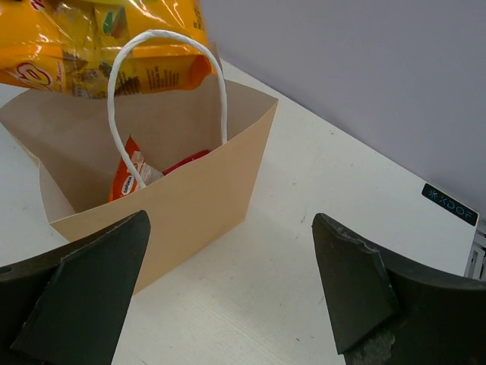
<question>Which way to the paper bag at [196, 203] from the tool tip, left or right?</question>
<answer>Left, I think.</answer>
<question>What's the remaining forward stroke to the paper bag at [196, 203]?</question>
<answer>95 mm or so.</answer>
